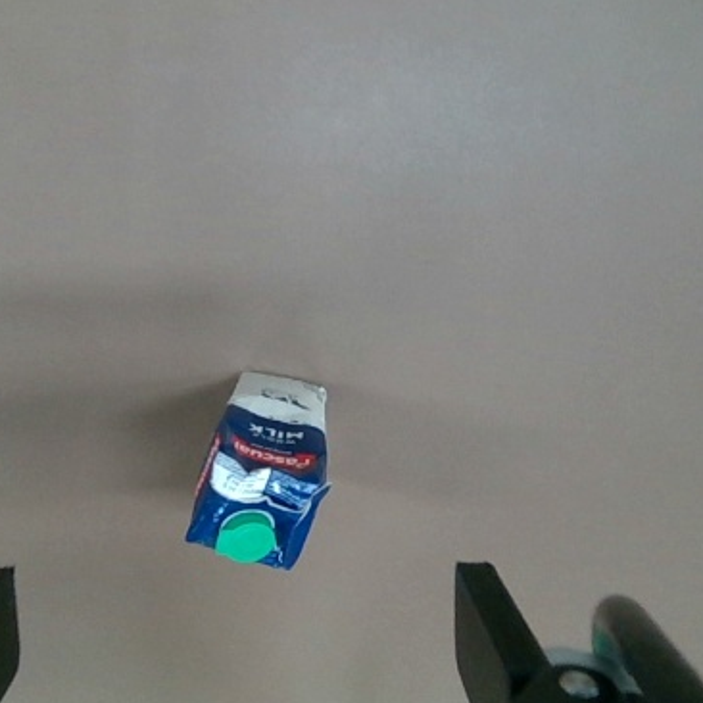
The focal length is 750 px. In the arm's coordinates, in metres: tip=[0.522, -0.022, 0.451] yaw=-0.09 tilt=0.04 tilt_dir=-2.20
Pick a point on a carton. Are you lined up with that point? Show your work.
Carton: pixel (264, 498)
Spot straight below the gripper: (277, 296)
Gap right in the image ≈ -0.006 m
Gap up in the image ≈ -0.091 m
Image right, in the arm's axes = (cos(yaw), sin(yaw)) = (cos(-0.09), sin(-0.09)) = (0.996, -0.090)
Image up, in the arm's axes = (-sin(yaw), cos(yaw)) = (0.090, 0.996)
Move = gap right × image right + gap up × image up = -0.006 × (0.996, -0.090) + (-0.091) × (0.090, 0.996) = (-0.014, -0.090) m
Goal = tip + move = (0.522, -0.022) + (-0.014, -0.090) = (0.508, -0.112) m
Length of the move = √((-0.014)² + (-0.090)²) = 0.091 m
Lined up (within 0.02 m)? 0.091 ≥ 0.02, so no
